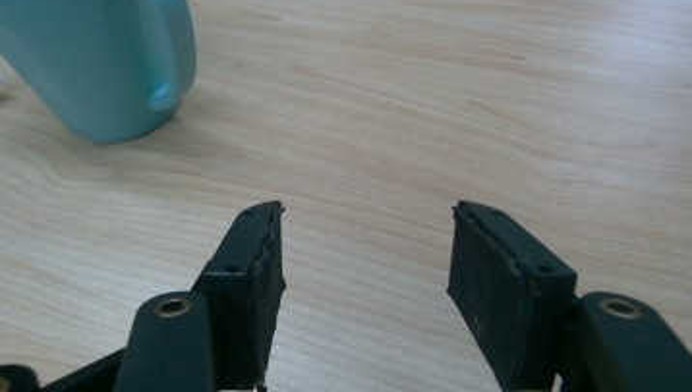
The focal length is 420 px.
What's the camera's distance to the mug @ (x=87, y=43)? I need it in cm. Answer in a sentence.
The mug @ (x=87, y=43) is at a depth of 18.6 centimetres.
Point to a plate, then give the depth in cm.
I can't spot any plate.
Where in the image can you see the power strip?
The camera can't see the power strip from here.
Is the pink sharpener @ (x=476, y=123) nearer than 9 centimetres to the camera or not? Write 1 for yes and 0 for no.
I don't see a pink sharpener.
